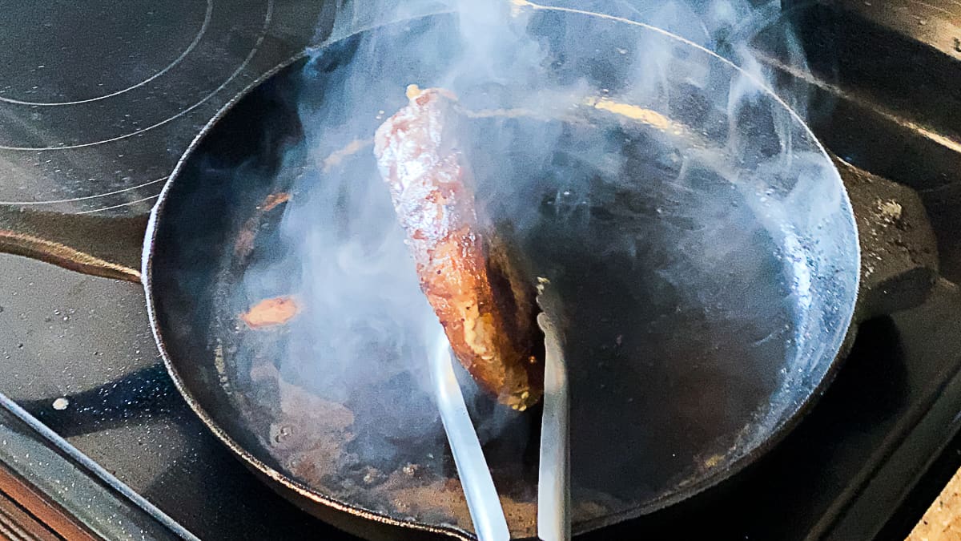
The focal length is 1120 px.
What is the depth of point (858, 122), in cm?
57.0
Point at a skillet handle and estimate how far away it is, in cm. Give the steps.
Pixel: (890, 243)
Edges: (874, 175), (903, 308)
Size in the image = sqrt((903 - 874)^2 + (308 - 175)^2) = 136 px
Physical size: about 5.8 cm
Depth = focal length * physical size / size in the image = 1120 * 5.8 / 136 = 47.8 cm
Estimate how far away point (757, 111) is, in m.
0.513
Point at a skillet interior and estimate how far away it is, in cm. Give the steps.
Pixel: (588, 220)
Edges: (150, 282), (852, 277)
Size in the image = sqrt((852 - 150)^2 + (282 - 277)^2) = 702 px
Physical size: about 29.5 cm
Depth = focal length * physical size / size in the image = 1120 * 29.5 / 702 = 47.1 cm
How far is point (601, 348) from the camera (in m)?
0.451
